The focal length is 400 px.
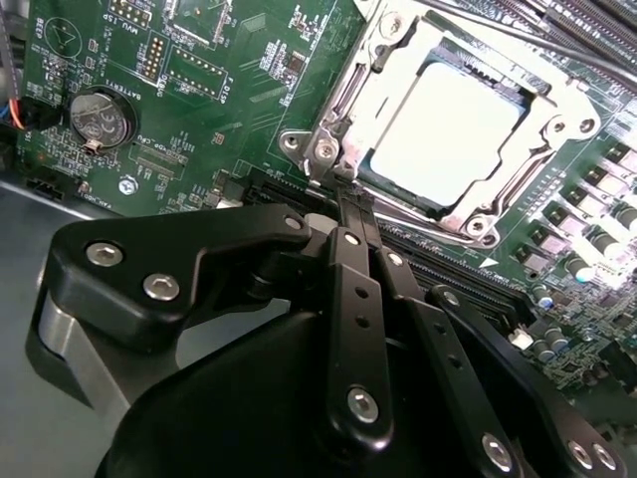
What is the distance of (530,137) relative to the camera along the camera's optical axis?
141 mm

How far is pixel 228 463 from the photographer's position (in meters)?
0.06

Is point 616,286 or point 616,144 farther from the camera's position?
point 616,286

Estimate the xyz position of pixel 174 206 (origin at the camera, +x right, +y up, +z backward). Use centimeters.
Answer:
(-6.1, 1.3, -16.7)

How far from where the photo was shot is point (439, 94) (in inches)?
5.18

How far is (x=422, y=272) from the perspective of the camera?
0.582ft

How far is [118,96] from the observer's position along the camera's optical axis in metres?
0.14

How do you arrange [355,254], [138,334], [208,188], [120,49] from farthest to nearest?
[208,188] → [120,49] → [355,254] → [138,334]

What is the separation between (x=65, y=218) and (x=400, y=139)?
0.446 ft

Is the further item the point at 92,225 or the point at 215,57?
the point at 215,57

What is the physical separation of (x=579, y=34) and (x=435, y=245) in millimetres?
90

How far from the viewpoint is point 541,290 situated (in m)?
0.18

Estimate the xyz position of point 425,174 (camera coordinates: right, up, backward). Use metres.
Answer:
(0.040, 0.023, -0.147)

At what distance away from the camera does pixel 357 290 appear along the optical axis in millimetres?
94

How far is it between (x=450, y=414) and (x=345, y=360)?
21 mm

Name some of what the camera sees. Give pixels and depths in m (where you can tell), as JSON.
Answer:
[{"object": "coin battery", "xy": [97, 118], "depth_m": 0.141}, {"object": "cpu cover", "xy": [481, 193], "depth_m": 0.152}, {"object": "thin wire lever", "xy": [441, 234]}, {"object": "green board", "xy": [218, 100], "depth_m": 0.143}]

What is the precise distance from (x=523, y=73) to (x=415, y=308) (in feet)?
0.31

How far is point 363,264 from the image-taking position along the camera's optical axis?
108 mm
